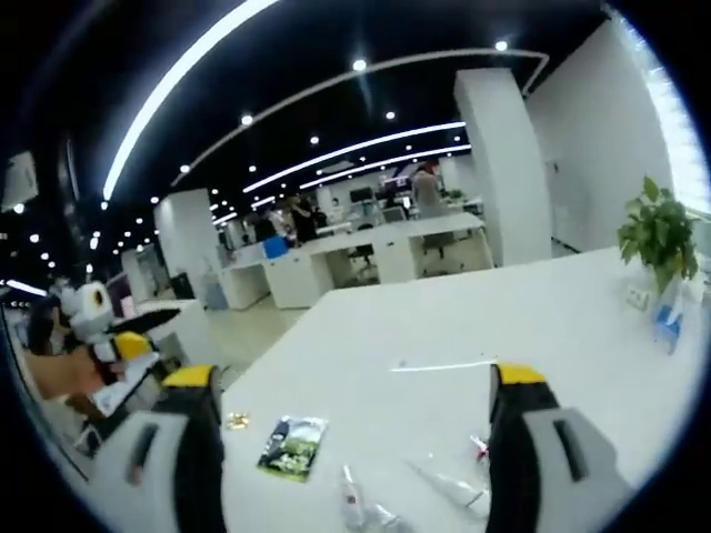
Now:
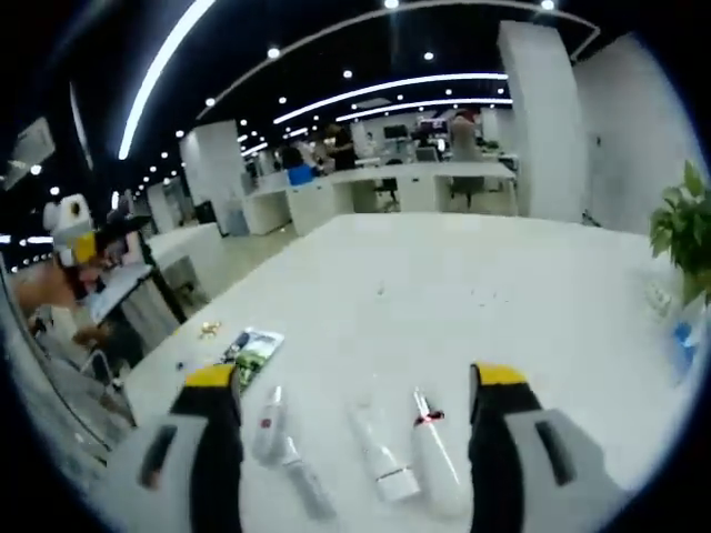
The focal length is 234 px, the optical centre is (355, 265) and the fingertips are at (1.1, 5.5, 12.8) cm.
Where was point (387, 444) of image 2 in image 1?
[462, 479]
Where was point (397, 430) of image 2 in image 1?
[464, 468]
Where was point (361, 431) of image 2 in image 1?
[433, 478]
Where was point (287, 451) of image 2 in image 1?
[380, 516]
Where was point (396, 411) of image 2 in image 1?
[456, 456]
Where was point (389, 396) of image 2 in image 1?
[446, 447]
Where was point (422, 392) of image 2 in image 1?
[476, 434]
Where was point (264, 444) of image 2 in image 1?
[357, 517]
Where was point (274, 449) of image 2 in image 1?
[367, 517]
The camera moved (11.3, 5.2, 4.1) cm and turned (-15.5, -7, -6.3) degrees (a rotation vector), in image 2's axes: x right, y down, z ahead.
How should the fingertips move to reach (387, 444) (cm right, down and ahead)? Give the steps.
In image 1: (462, 479)
Lens distortion: too large to triangulate
Depth ≈ 23.5 cm
Right of the camera ≈ 4.1 cm
Down from the camera ≈ 23.4 cm
From the fingertips = (right, down, depth) - fingertips = (4.1, 23.4, 23.5) - (1.1, 5.5, 12.8) = (3.0, 17.9, 10.7) cm
If I closed now, would that point be between the fingertips? no
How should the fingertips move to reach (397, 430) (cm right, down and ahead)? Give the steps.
In image 1: (464, 468)
Lens distortion: too large to triangulate
Depth ≈ 25.3 cm
Right of the camera ≈ 5.5 cm
Down from the camera ≈ 22.3 cm
From the fingertips = (right, down, depth) - fingertips = (5.5, 22.3, 25.3) - (1.1, 5.5, 12.8) = (4.4, 16.8, 12.5) cm
If I closed now, would that point be between the fingertips? no
